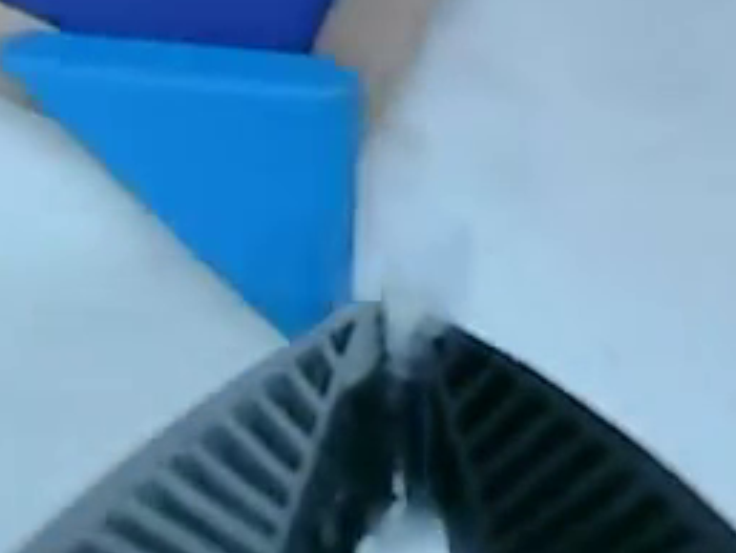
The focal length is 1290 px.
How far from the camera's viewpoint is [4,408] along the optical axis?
165 mm

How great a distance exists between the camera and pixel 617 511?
102mm

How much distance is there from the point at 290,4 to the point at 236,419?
0.046 m

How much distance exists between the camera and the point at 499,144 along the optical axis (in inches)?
5.61

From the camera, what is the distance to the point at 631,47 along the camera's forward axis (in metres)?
0.136

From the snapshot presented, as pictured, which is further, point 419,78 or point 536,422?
point 419,78

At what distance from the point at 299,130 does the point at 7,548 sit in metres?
0.073

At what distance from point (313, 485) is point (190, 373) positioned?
5.7 centimetres

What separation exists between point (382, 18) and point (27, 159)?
0.046 meters

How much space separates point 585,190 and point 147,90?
4.9 cm

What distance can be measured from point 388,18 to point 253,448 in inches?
1.95

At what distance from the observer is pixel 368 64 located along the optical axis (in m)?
0.136

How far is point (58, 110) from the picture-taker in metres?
0.139

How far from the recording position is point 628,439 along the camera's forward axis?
0.357ft

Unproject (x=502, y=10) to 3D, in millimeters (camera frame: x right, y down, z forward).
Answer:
(14, -29, 136)

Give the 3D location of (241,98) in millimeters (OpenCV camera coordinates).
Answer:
(-13, -18, 134)

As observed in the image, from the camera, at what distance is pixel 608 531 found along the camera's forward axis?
0.101 metres

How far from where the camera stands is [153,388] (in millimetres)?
161

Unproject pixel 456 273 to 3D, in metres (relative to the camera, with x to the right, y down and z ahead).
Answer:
(0.010, 0.000, 0.149)
